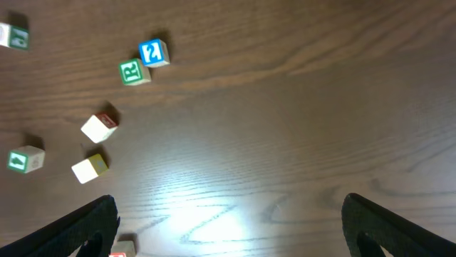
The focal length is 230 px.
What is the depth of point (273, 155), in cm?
35.2
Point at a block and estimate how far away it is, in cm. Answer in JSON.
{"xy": [152, 48], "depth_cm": 30.7}
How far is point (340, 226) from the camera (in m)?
0.364
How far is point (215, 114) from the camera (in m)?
0.347
